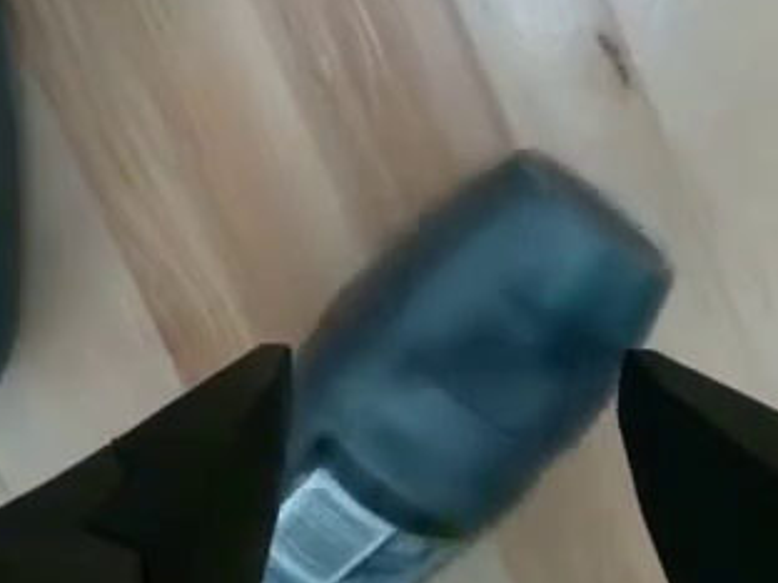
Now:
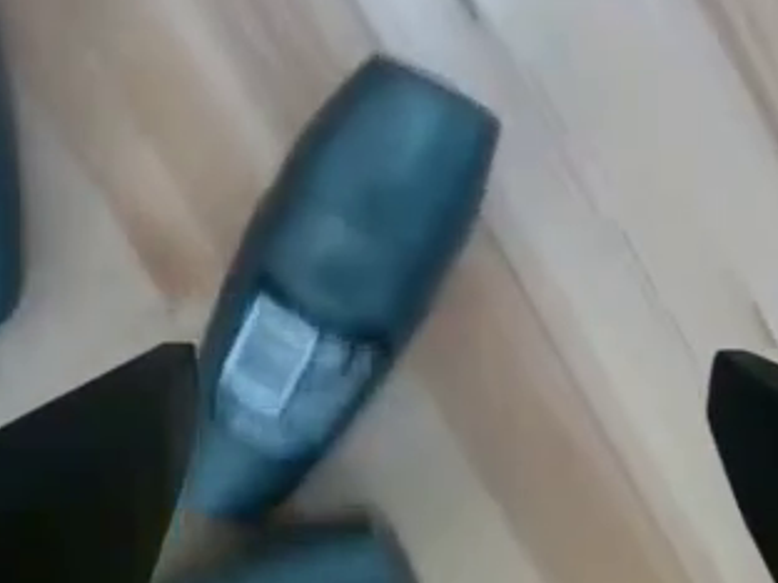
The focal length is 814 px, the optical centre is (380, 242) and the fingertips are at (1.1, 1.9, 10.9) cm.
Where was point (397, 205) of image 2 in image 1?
[507, 367]
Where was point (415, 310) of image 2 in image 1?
[512, 502]
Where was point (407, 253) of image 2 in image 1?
[512, 439]
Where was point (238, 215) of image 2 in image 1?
[292, 306]
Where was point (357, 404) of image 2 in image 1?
[420, 582]
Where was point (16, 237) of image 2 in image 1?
[7, 296]
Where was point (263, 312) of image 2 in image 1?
[322, 485]
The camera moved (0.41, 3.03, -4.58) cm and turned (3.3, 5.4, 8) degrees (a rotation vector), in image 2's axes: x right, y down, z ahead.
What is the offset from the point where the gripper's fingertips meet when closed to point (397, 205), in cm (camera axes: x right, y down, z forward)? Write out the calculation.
In image 1: (507, 367)
Lens distortion: small
Corrected for the turn = (507, 367) rotated by (-3.3, -5.4, -8) degrees = (450, 400)
Disparity in y = 400 - 205 = 195 px
Pixels from centre = 400 - 242 = 158 px
Depth = (focal length * move down - pixels from centre * move ahead) / disparity = (814 * 3.03 - 158 * (-4.58)) / 195 = (2466.42 - (-723.64)) / 195 = 3190.06 / 195 = 16.4 cm
Right of the camera = (x - centre x) * depth / focal length = (397 - 380) * 16.4 / 814 = 0.3 cm
Down from the camera = (y - centre y) * depth / focal length = (205 - 242) * 16.4 / 814 = -0.7 cm
From the fingertips = (right, down, depth) - fingertips = (0.3, -0.7, 16.4) - (1.1, 1.9, 10.9) = (-0.8, -2.6, 5.5) cm
Between the fingers? no
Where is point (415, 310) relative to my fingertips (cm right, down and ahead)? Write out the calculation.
In image 1: (512, 502)
Lens distortion: small
Corrected for the turn = (512, 502) rotated by (-3.3, -5.4, -8) degrees = (475, 535)
Disparity in y = 535 - 310 = 225 px
Pixels from centre = 535 - 242 = 293 px
Depth = (focal length * move down - pixels from centre * move ahead) / disparity = (814 * 3.03 - 293 * (-4.58)) / 225 = (2466.42 - (-1341.94)) / 225 = 3808.36 / 225 = 16.9 cm
Right of the camera = (x - centre x) * depth / focal length = (415 - 380) * 16.9 / 814 = 0.7 cm
Down from the camera = (y - centre y) * depth / focal length = (310 - 242) * 16.9 / 814 = 1.4 cm
From the fingertips = (right, down, depth) - fingertips = (0.7, 1.4, 16.9) - (1.1, 1.9, 10.9) = (-0.4, -0.5, 6.0) cm
Between the fingers? no
